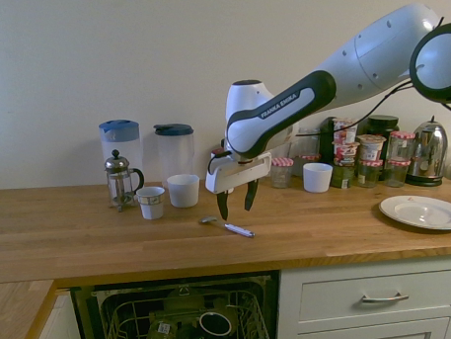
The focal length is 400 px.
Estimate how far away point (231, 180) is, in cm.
97.7
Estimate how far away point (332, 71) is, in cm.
67.8
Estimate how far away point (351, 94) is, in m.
0.69
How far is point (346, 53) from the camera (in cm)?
66.7
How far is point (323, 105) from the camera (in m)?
0.70
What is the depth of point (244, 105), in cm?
87.6
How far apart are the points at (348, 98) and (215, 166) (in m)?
0.35
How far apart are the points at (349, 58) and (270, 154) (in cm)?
38.7
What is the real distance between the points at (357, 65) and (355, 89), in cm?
3.9
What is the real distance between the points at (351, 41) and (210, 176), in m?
0.42
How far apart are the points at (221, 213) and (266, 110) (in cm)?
36.5
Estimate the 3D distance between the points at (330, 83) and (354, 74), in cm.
4.2
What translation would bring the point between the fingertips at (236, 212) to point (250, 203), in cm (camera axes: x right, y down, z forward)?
3.8, -2.7, 0.5
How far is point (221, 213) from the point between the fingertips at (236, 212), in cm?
5.1
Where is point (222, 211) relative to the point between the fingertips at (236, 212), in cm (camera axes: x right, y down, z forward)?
-3.7, -0.1, -4.1
